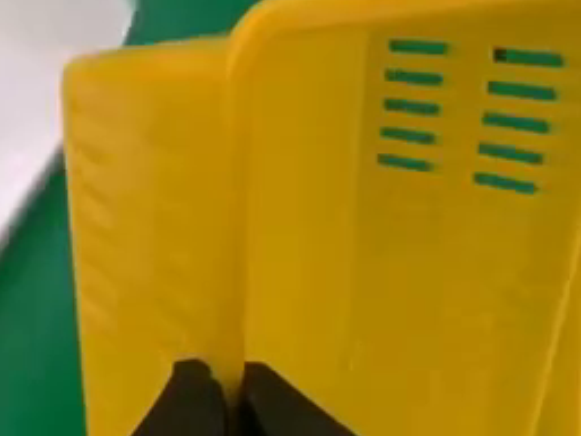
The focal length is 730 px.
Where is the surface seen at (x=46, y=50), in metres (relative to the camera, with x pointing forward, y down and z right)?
(0.299, -0.070, -0.102)

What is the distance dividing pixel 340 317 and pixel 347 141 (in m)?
0.046

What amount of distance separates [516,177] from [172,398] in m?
0.106

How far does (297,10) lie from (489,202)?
8.9 centimetres

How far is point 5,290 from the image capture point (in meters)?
0.311

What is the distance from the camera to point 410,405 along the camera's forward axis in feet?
0.630

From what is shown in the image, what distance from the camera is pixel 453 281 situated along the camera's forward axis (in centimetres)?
18.2

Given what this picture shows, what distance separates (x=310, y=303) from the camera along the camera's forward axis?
187mm

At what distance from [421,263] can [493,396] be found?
3.6 centimetres

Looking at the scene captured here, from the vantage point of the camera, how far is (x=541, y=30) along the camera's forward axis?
6.32 inches

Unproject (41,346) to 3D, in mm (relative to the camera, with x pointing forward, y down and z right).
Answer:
(310, 57, -111)

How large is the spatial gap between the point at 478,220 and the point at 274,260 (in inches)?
1.84

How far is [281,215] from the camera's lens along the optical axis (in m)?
0.177

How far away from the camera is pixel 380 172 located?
186mm

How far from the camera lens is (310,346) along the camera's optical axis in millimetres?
190

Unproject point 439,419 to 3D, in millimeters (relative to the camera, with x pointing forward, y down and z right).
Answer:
(189, 51, 36)

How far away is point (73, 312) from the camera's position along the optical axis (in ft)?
1.046

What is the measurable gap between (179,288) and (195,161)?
0.066 ft
